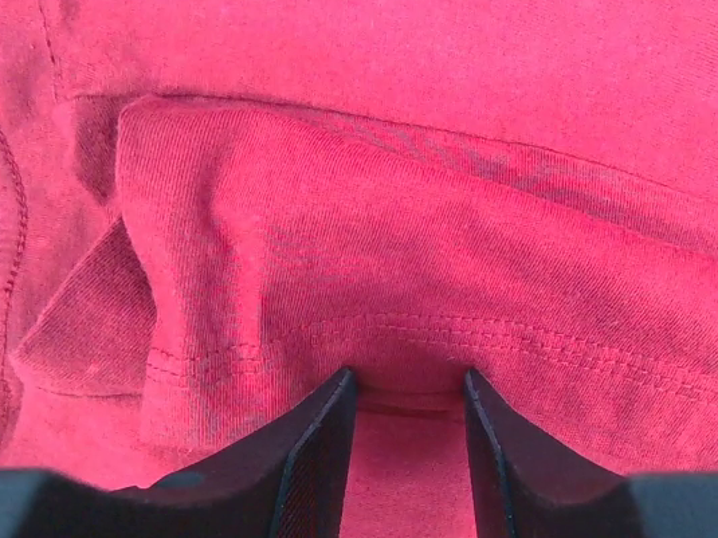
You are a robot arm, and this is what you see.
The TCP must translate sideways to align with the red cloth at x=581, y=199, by 5 centimeters to the right.
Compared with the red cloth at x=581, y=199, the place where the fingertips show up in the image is lower.
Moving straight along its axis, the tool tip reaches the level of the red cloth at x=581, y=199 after 3 centimeters.
